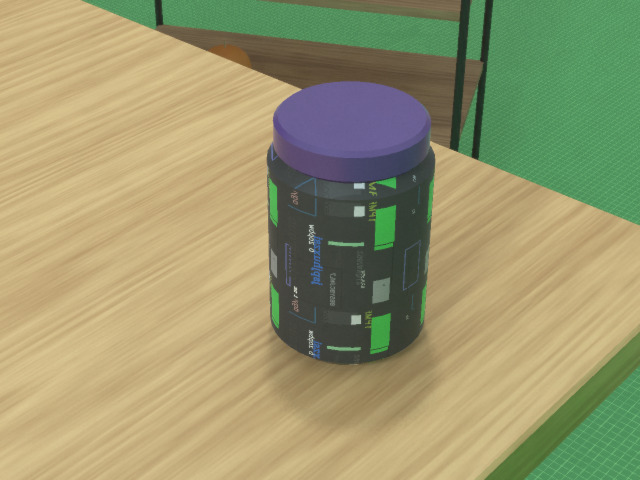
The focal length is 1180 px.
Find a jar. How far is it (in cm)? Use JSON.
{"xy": [349, 221], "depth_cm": 48.5}
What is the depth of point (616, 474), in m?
1.37
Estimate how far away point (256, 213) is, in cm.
64.0
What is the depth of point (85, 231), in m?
0.62
